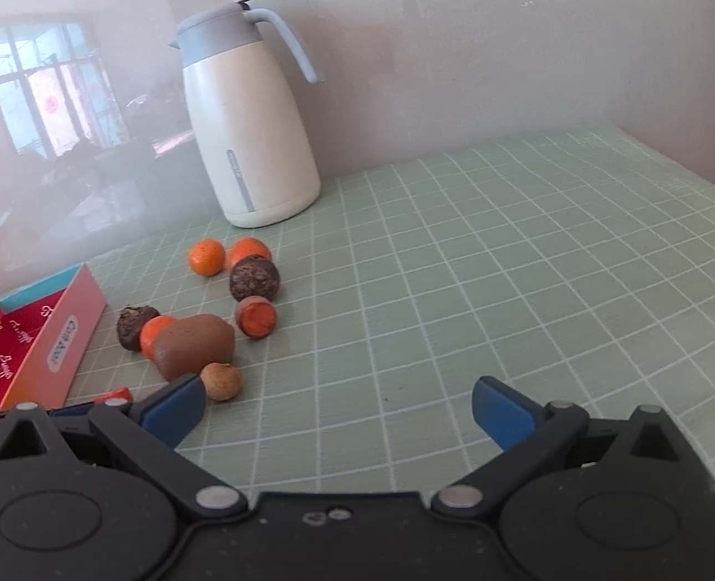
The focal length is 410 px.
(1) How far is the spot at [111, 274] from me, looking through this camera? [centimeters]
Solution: 49.2 centimeters
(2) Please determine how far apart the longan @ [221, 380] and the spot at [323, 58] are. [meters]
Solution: 0.445 meters
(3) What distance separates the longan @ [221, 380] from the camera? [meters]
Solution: 0.248 meters
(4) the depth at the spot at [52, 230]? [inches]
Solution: 22.8 inches
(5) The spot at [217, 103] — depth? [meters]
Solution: 0.402 meters
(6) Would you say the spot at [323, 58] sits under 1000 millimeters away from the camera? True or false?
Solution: True
